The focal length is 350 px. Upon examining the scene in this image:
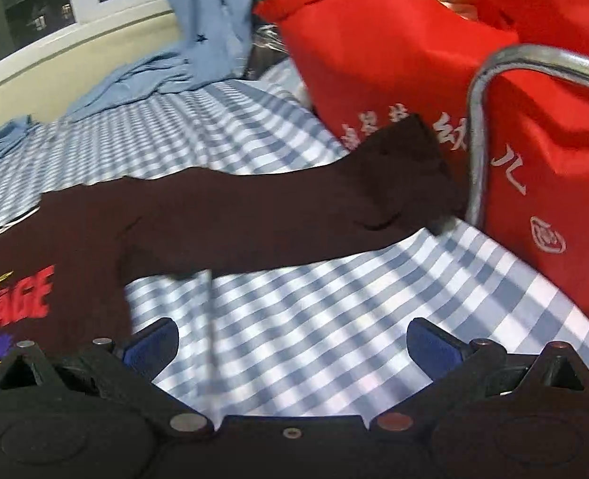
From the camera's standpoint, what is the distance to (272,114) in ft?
2.02

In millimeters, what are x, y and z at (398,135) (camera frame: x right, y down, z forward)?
(105, -105, 337)

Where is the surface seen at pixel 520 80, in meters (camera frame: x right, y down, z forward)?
(0.169, -0.118, 0.204)

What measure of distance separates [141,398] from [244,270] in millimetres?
297

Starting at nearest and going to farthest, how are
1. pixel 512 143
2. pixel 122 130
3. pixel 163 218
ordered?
1. pixel 512 143
2. pixel 163 218
3. pixel 122 130

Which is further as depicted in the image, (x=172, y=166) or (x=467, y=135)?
(x=172, y=166)

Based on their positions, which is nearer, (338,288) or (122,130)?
(338,288)

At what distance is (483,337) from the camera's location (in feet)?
0.86

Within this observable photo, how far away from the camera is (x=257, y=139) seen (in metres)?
0.57

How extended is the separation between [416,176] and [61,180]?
659 mm

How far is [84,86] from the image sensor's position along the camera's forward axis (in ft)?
3.31

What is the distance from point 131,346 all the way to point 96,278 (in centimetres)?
31.6

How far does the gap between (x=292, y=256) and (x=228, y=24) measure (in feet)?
2.72

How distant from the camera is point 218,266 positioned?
355 millimetres

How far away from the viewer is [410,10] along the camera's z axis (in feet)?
0.90

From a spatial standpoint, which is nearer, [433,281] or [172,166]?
[433,281]

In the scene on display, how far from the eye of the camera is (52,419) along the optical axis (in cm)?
4.7

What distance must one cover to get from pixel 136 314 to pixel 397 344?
253mm

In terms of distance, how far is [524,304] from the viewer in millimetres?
273

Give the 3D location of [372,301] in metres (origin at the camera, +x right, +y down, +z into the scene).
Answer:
(0.070, 0.056, 0.310)

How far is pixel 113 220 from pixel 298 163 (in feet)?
0.88

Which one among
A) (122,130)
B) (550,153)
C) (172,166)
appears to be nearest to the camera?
(550,153)

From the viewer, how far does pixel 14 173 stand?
2.330ft
